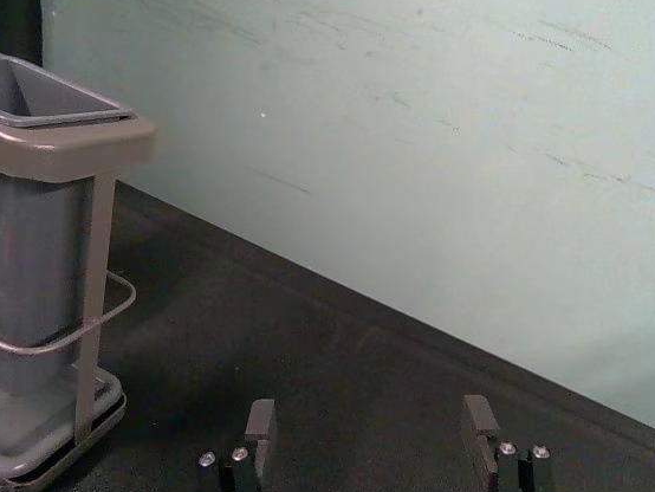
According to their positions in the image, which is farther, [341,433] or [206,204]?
[206,204]

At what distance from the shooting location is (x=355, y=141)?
69.6 centimetres

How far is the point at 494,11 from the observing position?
578 mm

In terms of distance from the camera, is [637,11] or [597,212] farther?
[597,212]

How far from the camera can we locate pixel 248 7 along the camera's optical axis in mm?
677

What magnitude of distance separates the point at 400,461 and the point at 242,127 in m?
0.592

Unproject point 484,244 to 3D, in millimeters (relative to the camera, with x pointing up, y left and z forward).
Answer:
(3, -234, 689)

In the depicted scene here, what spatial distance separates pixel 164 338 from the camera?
312 mm

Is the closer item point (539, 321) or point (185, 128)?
point (539, 321)

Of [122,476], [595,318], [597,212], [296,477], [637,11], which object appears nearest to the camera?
[122,476]

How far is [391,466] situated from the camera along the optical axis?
11.03 inches

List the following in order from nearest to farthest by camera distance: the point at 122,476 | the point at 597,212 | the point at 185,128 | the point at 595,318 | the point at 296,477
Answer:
the point at 122,476, the point at 296,477, the point at 597,212, the point at 595,318, the point at 185,128

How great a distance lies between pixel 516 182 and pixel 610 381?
34.6 centimetres

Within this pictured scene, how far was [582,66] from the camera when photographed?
1.870ft

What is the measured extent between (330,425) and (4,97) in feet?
0.791

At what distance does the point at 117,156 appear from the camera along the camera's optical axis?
157mm

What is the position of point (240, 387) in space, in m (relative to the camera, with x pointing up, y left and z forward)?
(-0.090, 0.055, 0.297)

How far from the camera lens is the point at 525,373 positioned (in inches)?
15.47

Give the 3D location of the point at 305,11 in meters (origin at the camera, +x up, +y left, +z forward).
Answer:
(0.332, 0.031, 0.653)

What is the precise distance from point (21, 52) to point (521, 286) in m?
0.900

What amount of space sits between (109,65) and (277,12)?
0.323 meters

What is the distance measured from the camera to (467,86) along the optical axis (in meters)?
0.621

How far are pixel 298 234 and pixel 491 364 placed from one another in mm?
452
